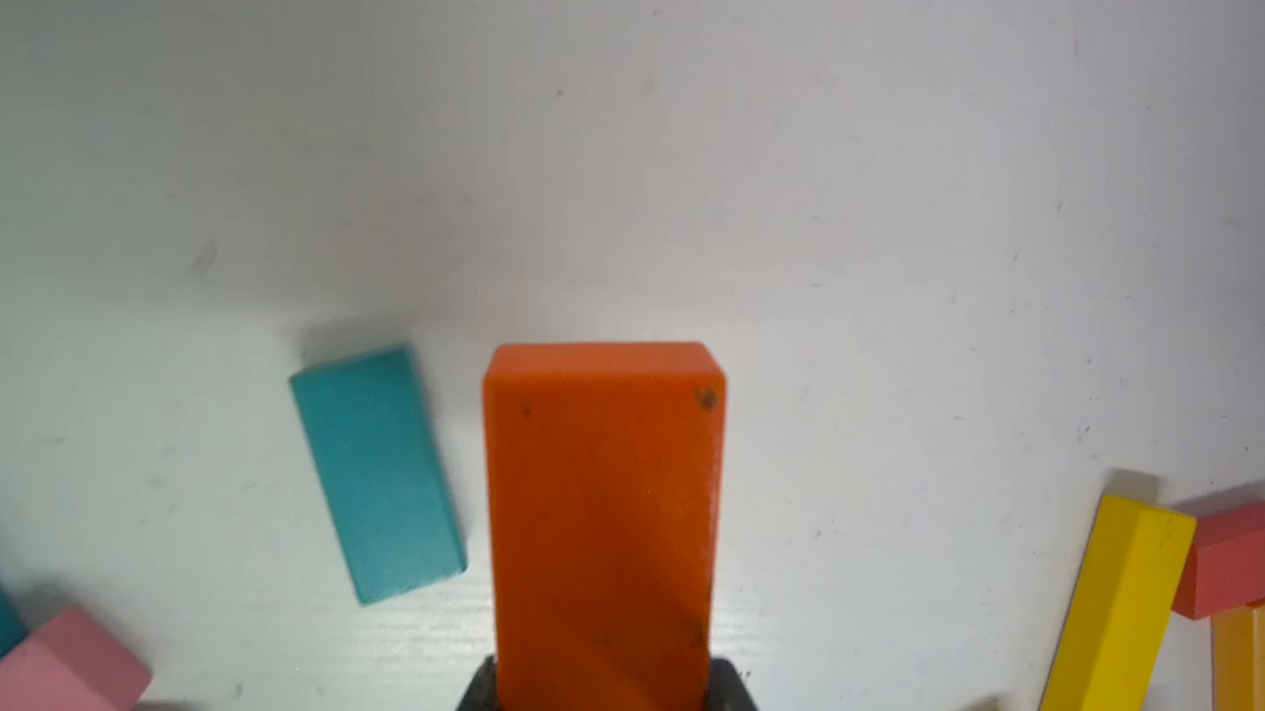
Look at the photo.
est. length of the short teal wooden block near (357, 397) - 5.9 centimeters
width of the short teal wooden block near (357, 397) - 2.9 centimeters
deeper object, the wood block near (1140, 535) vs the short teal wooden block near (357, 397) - the wood block
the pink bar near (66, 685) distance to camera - 14.3 centimeters
